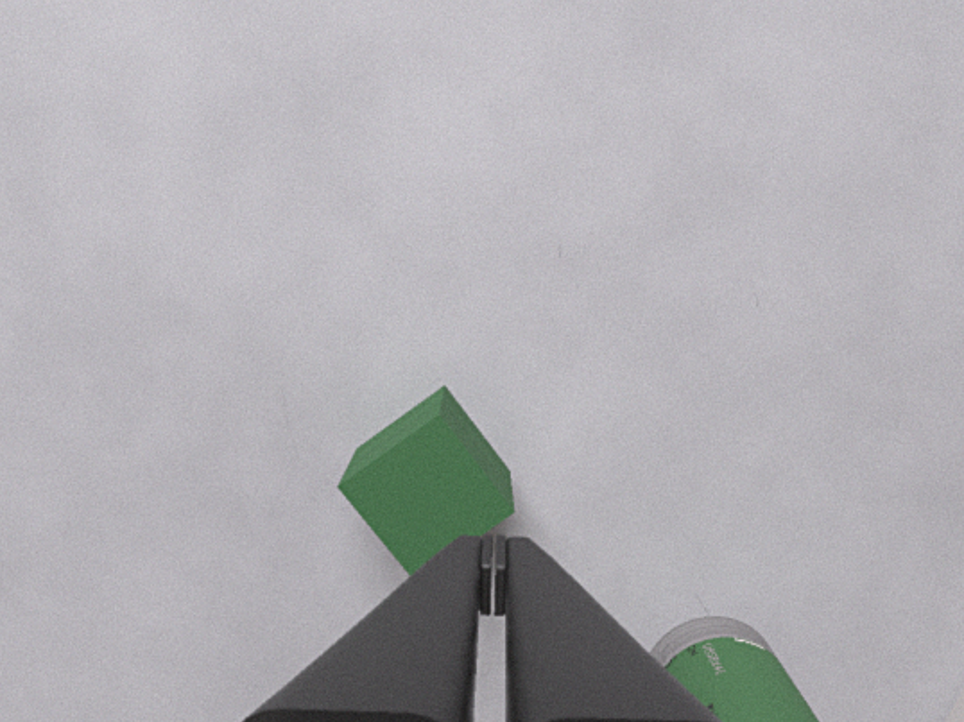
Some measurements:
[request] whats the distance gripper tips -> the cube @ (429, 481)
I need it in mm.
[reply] Estimated at 81 millimeters.
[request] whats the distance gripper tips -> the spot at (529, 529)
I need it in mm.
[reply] Estimated at 127 millimeters.
